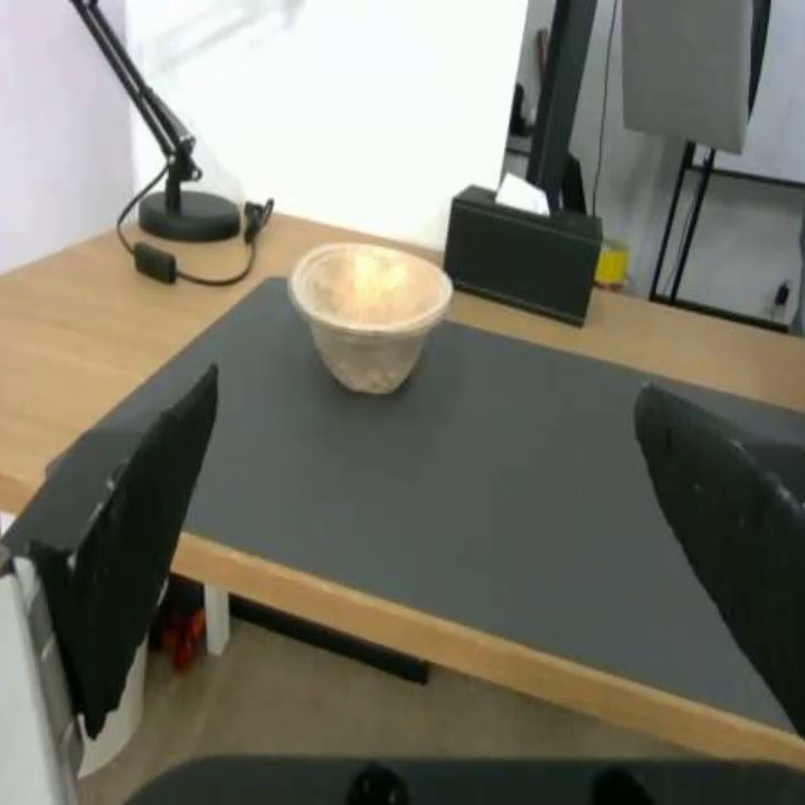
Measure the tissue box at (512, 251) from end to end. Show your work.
True span ≈ 19.4 cm
Edge pixels: (448, 235), (594, 273)
Span in pixels = √((594 − 448)² + (273 − 235)²) = 151 px
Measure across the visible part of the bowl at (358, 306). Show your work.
True span ≈ 13.7 cm
Edge pixels: (294, 269), (423, 345)
Span in pixels = √((423 − 294)² + (345 − 269)²) = 150 px
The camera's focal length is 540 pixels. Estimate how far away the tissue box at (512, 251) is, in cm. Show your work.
Distance = focal length × true span / span in pixels = 540 × 19.4 / 151 = 69.4 cm
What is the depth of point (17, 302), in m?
0.553
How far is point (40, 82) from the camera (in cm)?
92.7
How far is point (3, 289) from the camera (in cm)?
57.0
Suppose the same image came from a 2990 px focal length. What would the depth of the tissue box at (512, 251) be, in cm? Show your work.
Distance = focal length × true span / span in pixels = 2990 × 19.4 / 151 = 384.1 cm
